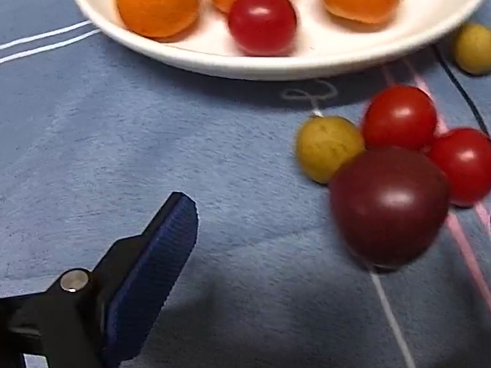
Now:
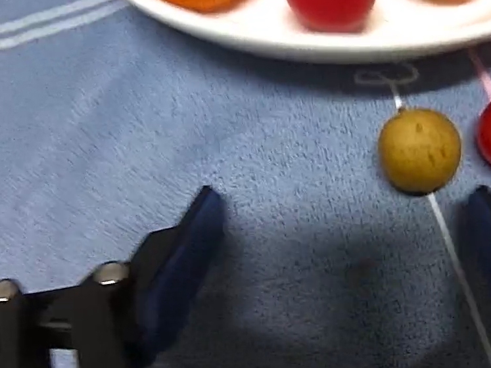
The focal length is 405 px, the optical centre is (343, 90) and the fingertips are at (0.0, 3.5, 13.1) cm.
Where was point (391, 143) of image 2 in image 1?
[302, 141]
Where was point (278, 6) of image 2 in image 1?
[221, 34]
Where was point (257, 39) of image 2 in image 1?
[203, 61]
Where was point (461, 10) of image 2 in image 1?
[374, 35]
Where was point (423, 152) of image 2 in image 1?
[326, 146]
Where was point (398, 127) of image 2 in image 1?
[309, 128]
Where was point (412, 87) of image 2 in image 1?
[331, 101]
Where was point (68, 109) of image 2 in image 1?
[47, 118]
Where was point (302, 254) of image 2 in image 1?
[233, 233]
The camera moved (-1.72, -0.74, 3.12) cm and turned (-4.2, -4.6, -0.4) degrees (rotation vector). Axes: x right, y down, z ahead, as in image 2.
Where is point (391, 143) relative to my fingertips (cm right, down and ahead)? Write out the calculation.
In image 1: (302, 141)
Lens distortion: small
With the camera's turn undone = (302, 141) rotated by (4.2, 4.6, 0.4) degrees = (335, 111)
Shift in x = 335 - 391 = -56 px
Pixels from centre = 335 - 343 = -8 px
Depth = (focal length · move right - pixels from centre · move ahead) / shift = (405 · (-1.72) - (-8) · 3.12) / (-56) = (-696.6 - (-24.96)) / (-56) = -671.64 / (-56) = 12.0 cm
Right of the camera = (x - centre x) · depth / focal length = (391 - 343) · 12.0 / 405 = 1.4 cm
Down from the camera = (y - centre y) · depth / focal length = (143 - 90) · 12.0 / 405 = 1.6 cm
Offset = (right, down, depth) - fingertips = (1.4, 1.6, 12.0) - (0.0, 3.5, 13.1) = (1.4, -1.9, -1.1) cm
Between the fingers? no
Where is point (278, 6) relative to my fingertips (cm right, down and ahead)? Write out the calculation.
In image 1: (221, 34)
Lens distortion: too large to triangulate
Depth ≈ 16.4 cm
Right of the camera = (x - centre x) · depth / focal length = (278 - 343) · 16.4 / 405 = -2.6 cm
Down from the camera = (y - centre y) · depth / focal length = (6 - 90) · 16.4 / 405 = -3.4 cm
Offset = (right, down, depth) - fingertips = (-2.6, -3.4, 16.4) - (0.0, 3.5, 13.1) = (-2.6, -6.9, 3.3) cm
Between the fingers? no
